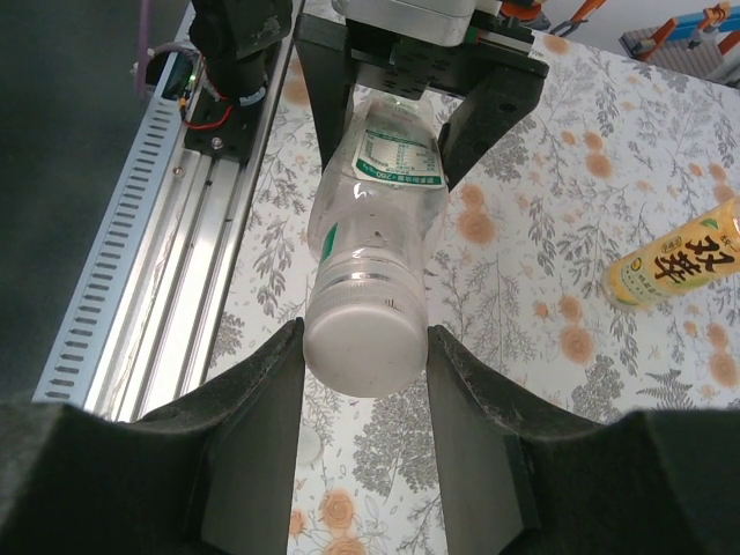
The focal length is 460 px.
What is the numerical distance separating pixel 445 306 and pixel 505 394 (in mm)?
403

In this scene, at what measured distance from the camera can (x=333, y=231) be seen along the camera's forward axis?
17.7 cm

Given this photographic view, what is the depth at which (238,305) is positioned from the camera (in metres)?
0.44

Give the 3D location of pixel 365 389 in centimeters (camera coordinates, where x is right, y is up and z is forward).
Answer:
(-0.2, -3.6, 14.6)

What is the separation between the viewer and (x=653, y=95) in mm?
691

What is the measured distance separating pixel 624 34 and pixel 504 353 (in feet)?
2.05

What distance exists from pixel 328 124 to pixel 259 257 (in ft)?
0.86

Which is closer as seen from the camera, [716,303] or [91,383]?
[91,383]

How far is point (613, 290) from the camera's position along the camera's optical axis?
1.710 ft

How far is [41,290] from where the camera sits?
1.342ft

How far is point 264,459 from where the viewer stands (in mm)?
87

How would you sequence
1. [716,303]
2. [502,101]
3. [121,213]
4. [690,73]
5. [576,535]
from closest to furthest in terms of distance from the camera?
[576,535] → [502,101] → [121,213] → [716,303] → [690,73]

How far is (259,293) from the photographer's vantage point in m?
0.45

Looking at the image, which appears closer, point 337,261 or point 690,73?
point 337,261

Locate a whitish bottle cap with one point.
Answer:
(362, 347)

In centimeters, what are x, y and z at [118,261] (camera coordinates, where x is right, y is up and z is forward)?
(-24.3, 1.3, 43.3)

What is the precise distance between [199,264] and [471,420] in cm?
41.1

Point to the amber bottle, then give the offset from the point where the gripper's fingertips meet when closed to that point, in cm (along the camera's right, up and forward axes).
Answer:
(678, 266), offset (30.0, 2.8, 29.0)

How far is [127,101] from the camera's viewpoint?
499 millimetres
